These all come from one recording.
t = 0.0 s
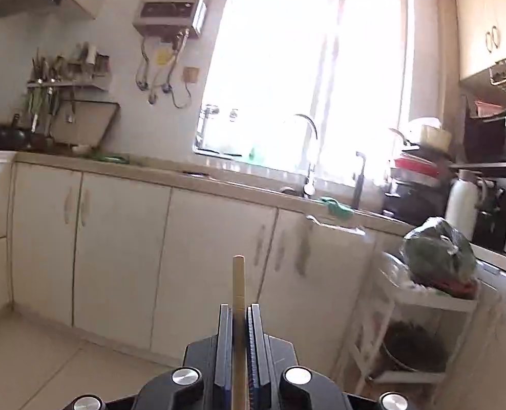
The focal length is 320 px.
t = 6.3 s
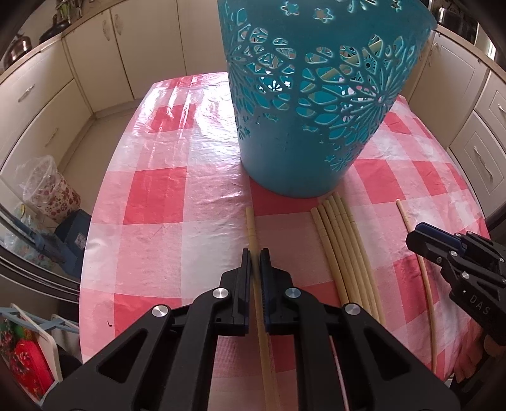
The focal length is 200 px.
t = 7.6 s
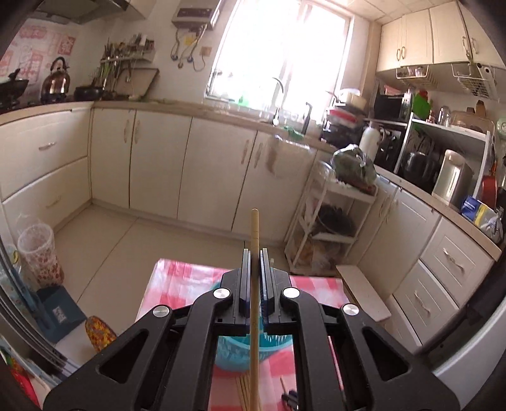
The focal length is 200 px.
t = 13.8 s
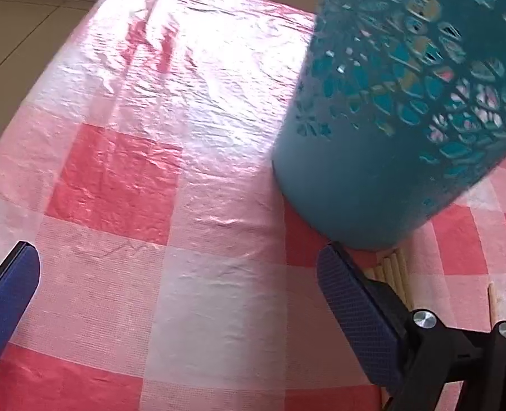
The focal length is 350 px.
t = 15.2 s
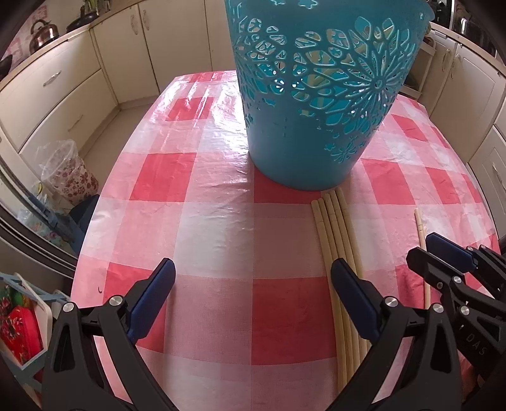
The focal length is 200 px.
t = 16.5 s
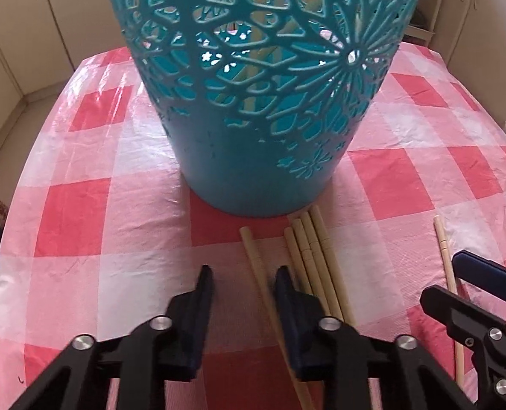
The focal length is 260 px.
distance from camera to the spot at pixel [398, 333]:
0.1 metres.
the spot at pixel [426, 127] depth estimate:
0.2 metres.
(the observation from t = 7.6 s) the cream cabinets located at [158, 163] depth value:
1.1 metres.
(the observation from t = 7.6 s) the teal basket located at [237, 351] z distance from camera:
0.2 metres.
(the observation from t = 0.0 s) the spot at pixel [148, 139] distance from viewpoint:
1.6 metres.
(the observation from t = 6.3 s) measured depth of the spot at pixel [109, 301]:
0.1 metres.
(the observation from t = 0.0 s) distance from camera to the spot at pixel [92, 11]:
1.4 metres.
